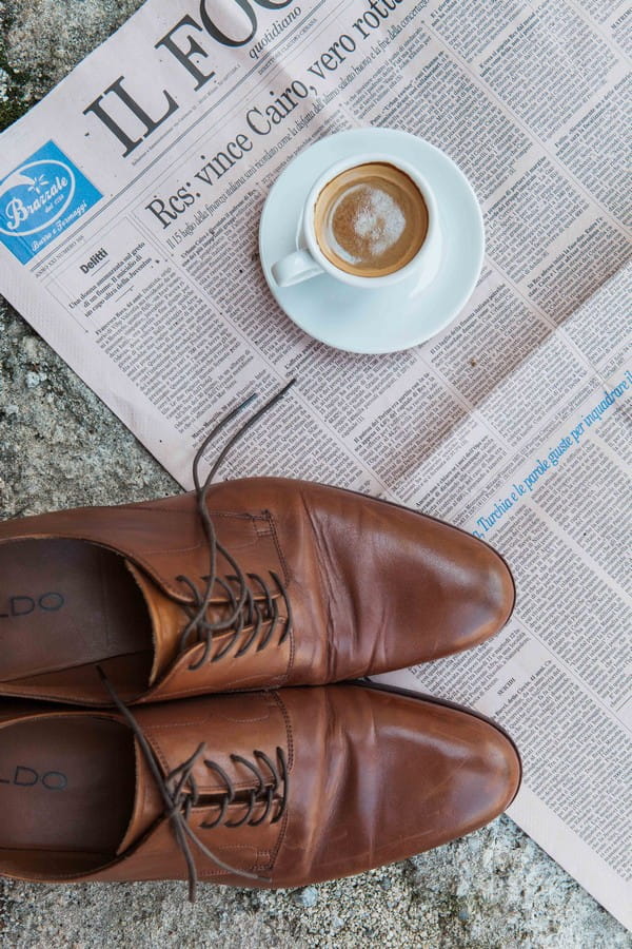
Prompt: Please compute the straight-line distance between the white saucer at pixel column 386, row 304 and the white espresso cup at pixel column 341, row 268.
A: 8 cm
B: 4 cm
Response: B

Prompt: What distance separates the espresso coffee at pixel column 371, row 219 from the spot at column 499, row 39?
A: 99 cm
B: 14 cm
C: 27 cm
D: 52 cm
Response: B

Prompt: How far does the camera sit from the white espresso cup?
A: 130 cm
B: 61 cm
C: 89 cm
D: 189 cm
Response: B

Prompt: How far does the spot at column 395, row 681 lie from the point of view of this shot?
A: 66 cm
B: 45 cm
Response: A

